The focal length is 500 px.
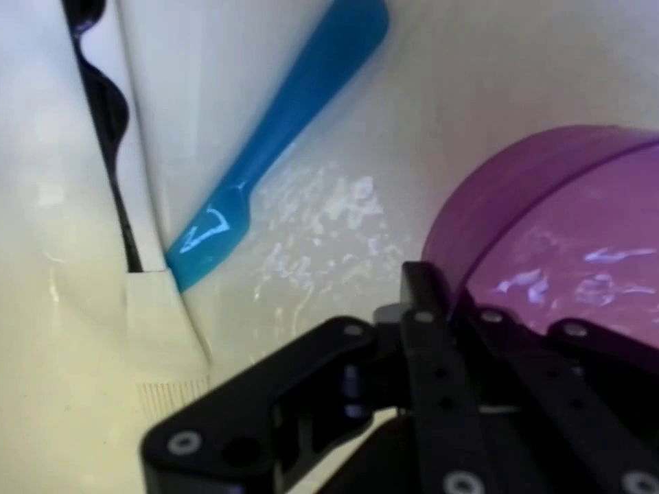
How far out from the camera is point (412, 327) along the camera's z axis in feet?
0.405

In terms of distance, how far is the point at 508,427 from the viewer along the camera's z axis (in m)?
0.092

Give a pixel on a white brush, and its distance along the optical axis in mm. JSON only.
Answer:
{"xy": [160, 322], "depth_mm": 235}

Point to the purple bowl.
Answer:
(635, 254)

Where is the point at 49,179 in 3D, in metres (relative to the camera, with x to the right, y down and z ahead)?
(-0.113, -0.027, 0.206)

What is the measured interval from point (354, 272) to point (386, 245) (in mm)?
20

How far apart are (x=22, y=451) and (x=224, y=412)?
226 millimetres

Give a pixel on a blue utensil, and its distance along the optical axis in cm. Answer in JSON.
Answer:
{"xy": [305, 103], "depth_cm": 20.1}

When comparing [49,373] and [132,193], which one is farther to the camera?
[49,373]

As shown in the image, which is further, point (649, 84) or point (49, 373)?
point (49, 373)

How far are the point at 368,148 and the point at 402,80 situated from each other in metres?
0.030

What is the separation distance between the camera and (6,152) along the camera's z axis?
0.198 metres

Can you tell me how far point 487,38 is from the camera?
193mm

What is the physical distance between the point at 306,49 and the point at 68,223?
12.3 centimetres

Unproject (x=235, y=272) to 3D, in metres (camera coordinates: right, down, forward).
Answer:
(-0.043, 0.012, 0.233)

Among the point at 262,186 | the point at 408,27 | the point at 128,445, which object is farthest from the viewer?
the point at 128,445

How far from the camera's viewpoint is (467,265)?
139mm

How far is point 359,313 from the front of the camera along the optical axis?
0.799 ft

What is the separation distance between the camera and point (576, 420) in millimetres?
84

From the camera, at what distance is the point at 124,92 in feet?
0.641
